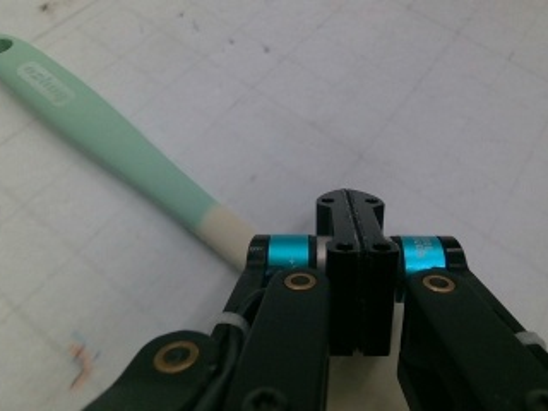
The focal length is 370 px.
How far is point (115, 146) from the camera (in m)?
0.118
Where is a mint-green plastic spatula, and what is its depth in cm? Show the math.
Position in the image: (103, 141)
Edges: (103, 166), (133, 128)
Size in pixels = √((133 - 103)² + (166 - 128)²) = 48 px
True size ≈ 1.6 cm
Depth = focal length × true size / size in pixels = 370 × 1.6 / 48 = 12.3 cm
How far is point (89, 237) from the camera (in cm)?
10.9
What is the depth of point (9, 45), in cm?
13.6
